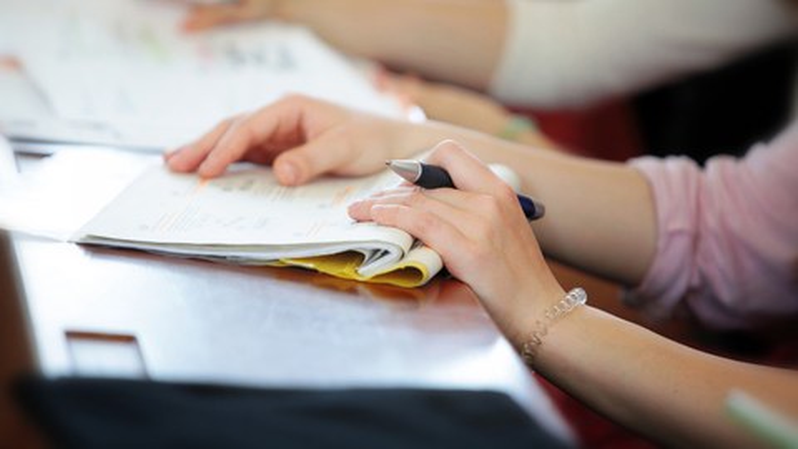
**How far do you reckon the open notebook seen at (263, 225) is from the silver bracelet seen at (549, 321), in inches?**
8.3 in

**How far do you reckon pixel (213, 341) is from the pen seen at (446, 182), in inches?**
9.6 in

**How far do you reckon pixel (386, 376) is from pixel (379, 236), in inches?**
6.2 in

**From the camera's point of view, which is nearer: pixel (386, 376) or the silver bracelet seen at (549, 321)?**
Pixel (386, 376)

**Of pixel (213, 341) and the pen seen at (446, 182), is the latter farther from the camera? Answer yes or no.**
Yes

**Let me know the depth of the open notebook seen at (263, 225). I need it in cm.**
109.2 cm

